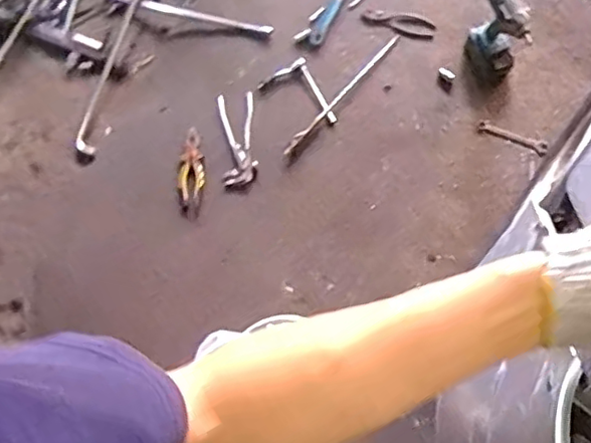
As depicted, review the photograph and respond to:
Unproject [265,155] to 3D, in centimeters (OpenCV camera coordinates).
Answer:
(-7.5, -17.1, 161.1)

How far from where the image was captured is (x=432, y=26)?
171.4cm

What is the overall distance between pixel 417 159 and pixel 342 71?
0.320 meters

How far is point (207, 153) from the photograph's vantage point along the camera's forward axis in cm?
161.3

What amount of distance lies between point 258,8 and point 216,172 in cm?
53.3

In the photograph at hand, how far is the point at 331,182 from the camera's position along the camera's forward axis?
157.9cm

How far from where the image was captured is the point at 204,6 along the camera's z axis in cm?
189.3

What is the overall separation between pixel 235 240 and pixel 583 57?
1095 millimetres

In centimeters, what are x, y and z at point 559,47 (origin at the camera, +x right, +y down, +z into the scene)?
(73.4, -48.5, 166.3)

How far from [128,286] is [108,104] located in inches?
20.35

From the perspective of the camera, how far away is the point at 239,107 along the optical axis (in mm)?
1662

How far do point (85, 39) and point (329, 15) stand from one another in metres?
0.693

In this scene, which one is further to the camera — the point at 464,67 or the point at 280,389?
the point at 464,67

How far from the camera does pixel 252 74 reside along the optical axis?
5.487 ft

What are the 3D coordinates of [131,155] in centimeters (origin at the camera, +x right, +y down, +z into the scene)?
(-43.5, -17.8, 170.3)

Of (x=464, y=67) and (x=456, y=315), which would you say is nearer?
(x=456, y=315)

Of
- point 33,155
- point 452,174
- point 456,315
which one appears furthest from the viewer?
point 33,155

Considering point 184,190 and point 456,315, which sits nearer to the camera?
point 456,315

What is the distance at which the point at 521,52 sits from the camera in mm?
1619

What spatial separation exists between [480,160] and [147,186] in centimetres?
87.0

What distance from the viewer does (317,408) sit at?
1.170ft

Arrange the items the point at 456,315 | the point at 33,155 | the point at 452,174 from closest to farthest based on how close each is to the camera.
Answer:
the point at 456,315
the point at 452,174
the point at 33,155

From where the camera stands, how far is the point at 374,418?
36.6 cm
